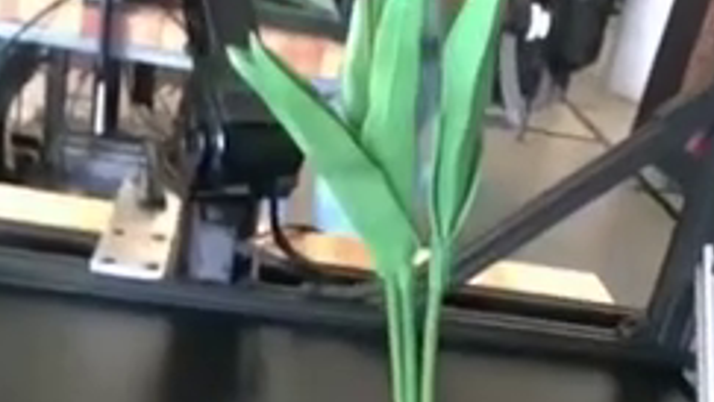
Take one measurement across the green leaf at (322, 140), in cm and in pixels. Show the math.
Actual size: about 8.8 cm
Edge pixels: (253, 41), (410, 265)
Size in pixels = sqrt((410 - 253)^2 + (265 - 41)^2) = 274 px
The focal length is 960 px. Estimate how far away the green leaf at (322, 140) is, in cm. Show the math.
Distance = focal length * actual size / size in pixels = 960 * 8.8 / 274 = 30.8 cm
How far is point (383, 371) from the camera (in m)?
0.67
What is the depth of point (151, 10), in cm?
167.4
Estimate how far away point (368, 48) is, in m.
0.30
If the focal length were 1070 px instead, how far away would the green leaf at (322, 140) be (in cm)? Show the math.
Distance = focal length * actual size / size in pixels = 1070 * 8.8 / 274 = 34.4 cm
